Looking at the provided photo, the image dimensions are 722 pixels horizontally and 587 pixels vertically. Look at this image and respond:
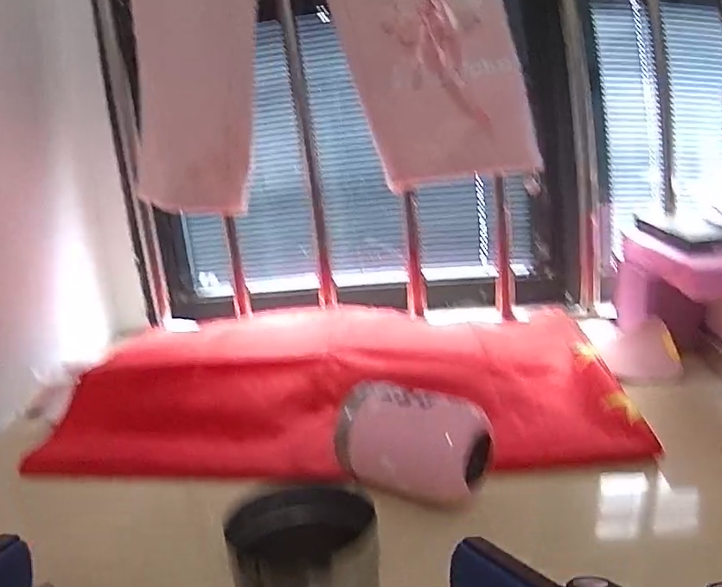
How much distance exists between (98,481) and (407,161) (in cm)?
53.6

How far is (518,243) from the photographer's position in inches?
39.50

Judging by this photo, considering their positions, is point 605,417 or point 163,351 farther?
point 163,351

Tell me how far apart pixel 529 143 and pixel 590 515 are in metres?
0.487

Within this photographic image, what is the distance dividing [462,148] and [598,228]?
0.929 ft

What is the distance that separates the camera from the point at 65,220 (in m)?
0.959

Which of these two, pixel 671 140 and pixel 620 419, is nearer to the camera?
pixel 620 419

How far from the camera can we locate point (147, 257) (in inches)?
38.82

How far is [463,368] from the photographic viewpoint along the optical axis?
72.0 cm

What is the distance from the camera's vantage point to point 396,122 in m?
0.808

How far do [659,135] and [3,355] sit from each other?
987 mm

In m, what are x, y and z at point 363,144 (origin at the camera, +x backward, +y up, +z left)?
(-0.955, 0.224, -0.008)

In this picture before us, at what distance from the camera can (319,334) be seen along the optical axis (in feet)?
2.697

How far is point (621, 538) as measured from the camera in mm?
434

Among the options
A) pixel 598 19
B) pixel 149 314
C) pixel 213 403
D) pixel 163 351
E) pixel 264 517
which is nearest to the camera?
pixel 264 517

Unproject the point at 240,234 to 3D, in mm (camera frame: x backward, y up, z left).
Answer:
(-1007, 95, 188)

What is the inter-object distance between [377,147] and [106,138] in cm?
48.4

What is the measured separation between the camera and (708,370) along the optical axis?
2.326ft

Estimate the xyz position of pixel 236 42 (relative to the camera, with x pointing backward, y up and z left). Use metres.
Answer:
(-0.797, 0.336, 0.152)

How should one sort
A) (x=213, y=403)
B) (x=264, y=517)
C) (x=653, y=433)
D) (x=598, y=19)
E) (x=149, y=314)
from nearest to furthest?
(x=264, y=517)
(x=653, y=433)
(x=213, y=403)
(x=598, y=19)
(x=149, y=314)

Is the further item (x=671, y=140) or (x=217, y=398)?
(x=671, y=140)

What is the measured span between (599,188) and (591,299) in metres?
0.167

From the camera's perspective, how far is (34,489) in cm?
57.0
